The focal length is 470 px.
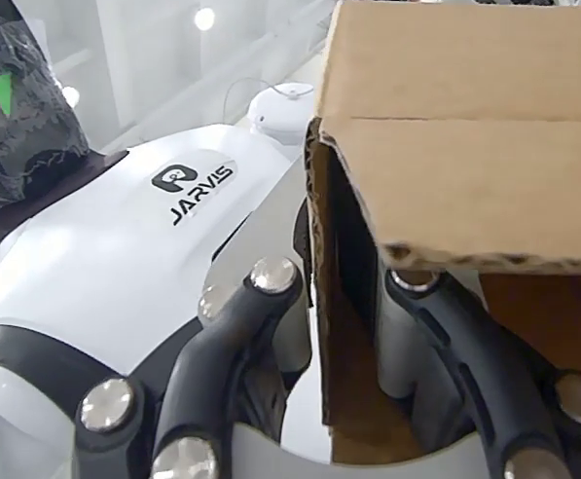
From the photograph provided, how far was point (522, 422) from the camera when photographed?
6.2 cm

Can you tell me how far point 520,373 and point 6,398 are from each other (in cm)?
40.1

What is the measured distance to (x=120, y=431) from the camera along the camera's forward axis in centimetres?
8.0

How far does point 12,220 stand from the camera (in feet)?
1.595

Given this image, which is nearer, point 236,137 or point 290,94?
point 236,137

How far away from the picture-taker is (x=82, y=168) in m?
0.510

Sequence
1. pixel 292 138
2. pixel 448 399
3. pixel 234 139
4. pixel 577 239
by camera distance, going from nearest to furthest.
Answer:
pixel 577 239 → pixel 448 399 → pixel 234 139 → pixel 292 138

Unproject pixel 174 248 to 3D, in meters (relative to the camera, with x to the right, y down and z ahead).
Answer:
(-0.086, 0.006, 0.371)

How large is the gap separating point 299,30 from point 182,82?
6.219ft

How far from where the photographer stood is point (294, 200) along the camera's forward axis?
0.378 feet

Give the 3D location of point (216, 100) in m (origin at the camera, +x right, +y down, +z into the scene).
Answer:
(-0.839, -1.480, 5.111)

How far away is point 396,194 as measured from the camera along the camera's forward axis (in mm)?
64

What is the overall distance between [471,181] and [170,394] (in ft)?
0.177

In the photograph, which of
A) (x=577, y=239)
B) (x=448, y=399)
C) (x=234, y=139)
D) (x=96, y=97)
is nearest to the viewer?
(x=577, y=239)

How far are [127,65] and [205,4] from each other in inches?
39.67

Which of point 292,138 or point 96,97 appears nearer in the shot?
point 292,138

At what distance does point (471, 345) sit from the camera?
0.074 m

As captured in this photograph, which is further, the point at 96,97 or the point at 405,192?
the point at 96,97

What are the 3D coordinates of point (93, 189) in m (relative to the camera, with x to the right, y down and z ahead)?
(-0.166, -0.043, 0.424)

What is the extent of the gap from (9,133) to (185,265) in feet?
0.773

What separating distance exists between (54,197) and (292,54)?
5.797 meters

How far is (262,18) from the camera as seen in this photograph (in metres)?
5.211

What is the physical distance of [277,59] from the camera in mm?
5638
